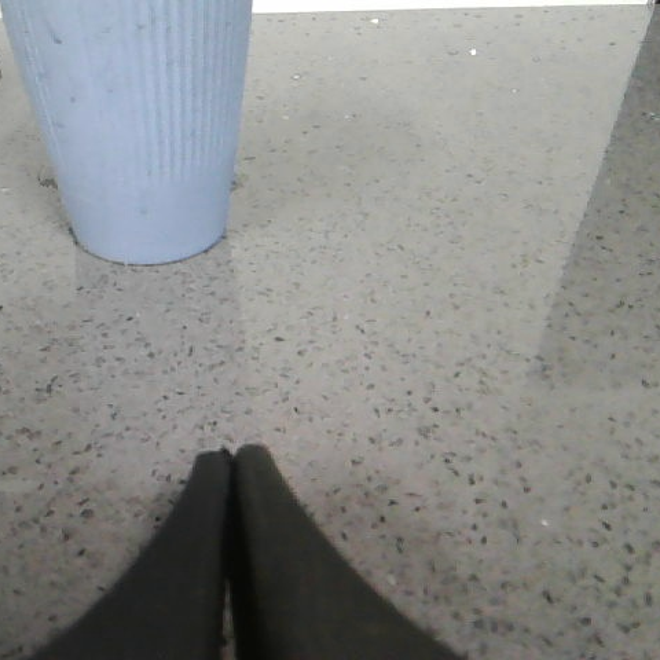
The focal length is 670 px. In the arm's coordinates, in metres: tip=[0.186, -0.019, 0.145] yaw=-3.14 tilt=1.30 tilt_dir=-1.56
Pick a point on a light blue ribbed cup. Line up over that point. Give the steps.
Light blue ribbed cup: at (134, 81)
Going straight down, the gripper lands at: (251, 597)
Offset right in the image ≈ -0.024 m
Offset up in the image ≈ 0.112 m
Image right, in the arm's axes = (cos(yaw), sin(yaw)) = (cos(-3.14), sin(-3.14)) = (-1.000, -0.002)
Image up, in the arm's axes = (-sin(yaw), cos(yaw)) = (0.002, -1.000)
Move = offset right × image right + offset up × image up = -0.024 × (-1.000, -0.002) + 0.112 × (0.002, -1.000) = (0.024, -0.112) m
New position = tip + move = (0.186, -0.019) + (0.024, -0.112) = (0.210, -0.131) m
Distance to move = √(0.024² + (-0.112)²) = 0.115 m
Lined up to begin with (within 0.02 m)? 0.115 ≥ 0.02, so no
